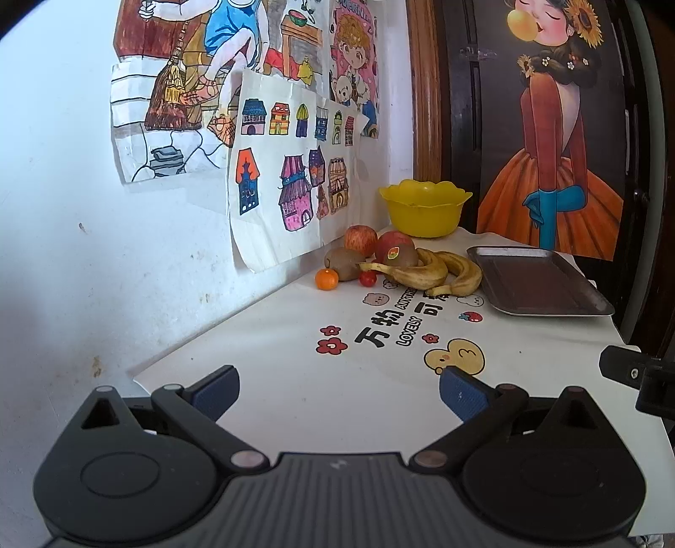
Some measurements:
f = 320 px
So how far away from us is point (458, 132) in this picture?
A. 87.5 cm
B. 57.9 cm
A.
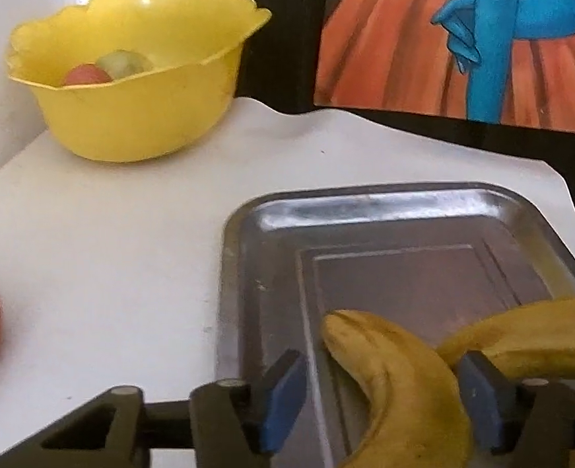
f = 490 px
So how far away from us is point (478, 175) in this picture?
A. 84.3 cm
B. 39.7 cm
B.
